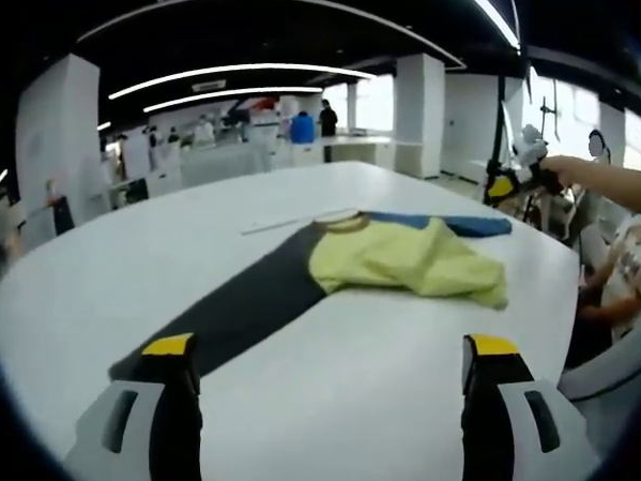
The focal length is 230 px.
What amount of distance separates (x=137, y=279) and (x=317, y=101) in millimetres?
6449

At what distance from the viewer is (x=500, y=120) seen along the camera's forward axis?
581mm

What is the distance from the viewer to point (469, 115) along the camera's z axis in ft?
10.569

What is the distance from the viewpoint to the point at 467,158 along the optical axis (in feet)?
11.854

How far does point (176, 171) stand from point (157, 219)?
5.296 feet

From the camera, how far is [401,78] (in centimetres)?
331.8

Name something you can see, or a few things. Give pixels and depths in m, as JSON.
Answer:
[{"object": "yellow garment", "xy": [411, 258], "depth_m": 0.315}, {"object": "white tabletop", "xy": [406, 397], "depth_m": 0.167}]

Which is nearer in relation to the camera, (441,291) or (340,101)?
(441,291)

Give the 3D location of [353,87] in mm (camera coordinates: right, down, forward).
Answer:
(839, -4065, 4980)

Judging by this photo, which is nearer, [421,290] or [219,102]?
[421,290]

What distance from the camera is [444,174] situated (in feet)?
13.818

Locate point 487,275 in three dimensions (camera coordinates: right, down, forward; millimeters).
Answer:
(253, 53, 273)

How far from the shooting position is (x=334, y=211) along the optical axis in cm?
55.7

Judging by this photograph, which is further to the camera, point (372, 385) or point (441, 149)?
point (441, 149)

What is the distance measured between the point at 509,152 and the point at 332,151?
9.141ft

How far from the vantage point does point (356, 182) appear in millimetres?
793

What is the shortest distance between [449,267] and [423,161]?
402.7 centimetres

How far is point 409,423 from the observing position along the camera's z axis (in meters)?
0.142
